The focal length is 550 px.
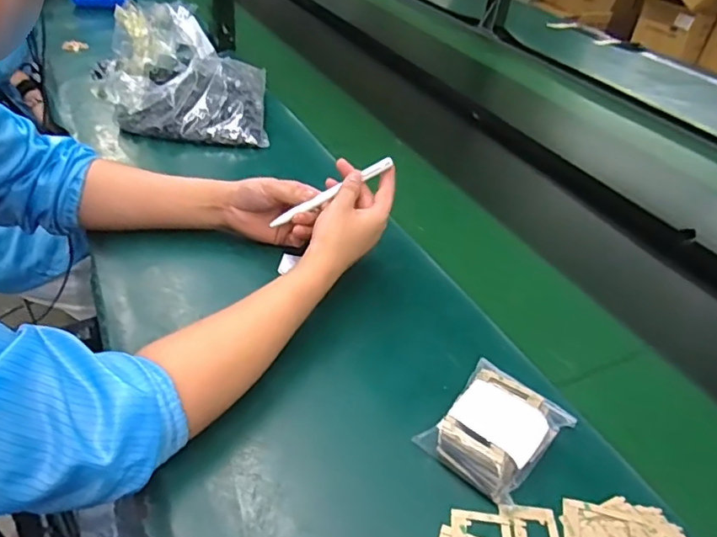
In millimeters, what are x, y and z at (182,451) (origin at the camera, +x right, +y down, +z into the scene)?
(-138, 142, 420)

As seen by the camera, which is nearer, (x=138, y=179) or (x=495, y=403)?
(x=495, y=403)

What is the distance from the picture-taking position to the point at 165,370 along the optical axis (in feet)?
1.32

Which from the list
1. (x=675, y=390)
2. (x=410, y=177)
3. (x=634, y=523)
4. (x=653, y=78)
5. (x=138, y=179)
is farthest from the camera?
(x=653, y=78)

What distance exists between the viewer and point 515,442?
435mm

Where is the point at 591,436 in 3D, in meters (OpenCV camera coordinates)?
(0.192, 0.139, 0.470)

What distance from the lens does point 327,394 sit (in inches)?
19.00

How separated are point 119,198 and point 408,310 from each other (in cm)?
34.9

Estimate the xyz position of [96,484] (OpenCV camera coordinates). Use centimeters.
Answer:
(-17.4, 14.3, 35.4)

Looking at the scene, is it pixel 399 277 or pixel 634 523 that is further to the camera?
pixel 399 277

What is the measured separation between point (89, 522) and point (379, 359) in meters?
0.43

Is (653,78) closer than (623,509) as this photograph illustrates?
No

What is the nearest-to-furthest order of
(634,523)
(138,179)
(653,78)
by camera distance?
(634,523), (138,179), (653,78)

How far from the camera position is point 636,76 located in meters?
1.20

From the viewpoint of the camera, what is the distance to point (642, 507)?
1.399 ft

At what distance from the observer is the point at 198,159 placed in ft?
2.62

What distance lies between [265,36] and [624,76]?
2.492ft

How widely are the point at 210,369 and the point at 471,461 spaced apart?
0.21m

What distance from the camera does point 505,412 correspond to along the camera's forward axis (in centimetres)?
45.2

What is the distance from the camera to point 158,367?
39.8cm

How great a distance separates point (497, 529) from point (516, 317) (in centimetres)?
23.8

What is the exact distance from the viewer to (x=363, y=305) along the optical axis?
1.798 feet

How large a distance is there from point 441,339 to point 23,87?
1.00 meters
